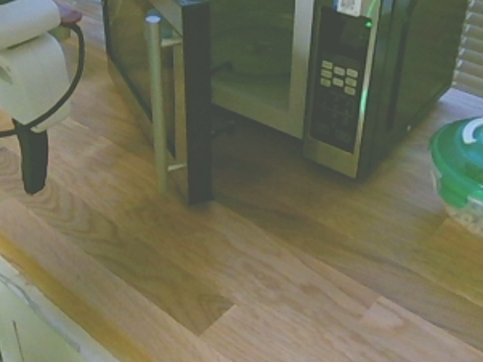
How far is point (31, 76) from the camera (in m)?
0.512
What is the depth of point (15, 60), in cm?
50.3
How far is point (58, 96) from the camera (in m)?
0.536
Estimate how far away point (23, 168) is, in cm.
60.6
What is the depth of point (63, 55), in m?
0.532
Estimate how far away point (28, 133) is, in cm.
57.6
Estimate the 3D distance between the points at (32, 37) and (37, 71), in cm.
2.7
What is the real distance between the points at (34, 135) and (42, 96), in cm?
7.3
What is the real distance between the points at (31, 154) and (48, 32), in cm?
12.8
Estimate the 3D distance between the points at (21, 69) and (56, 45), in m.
0.038
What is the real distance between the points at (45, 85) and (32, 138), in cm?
8.2
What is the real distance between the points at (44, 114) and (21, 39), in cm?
6.7
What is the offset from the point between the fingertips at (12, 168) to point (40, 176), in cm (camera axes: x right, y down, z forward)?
3.9, 0.4, -3.2
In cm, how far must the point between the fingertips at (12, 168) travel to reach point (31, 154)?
7.3
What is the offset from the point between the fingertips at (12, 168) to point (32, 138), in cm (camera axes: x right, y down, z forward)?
4.1, -3.5, -6.9
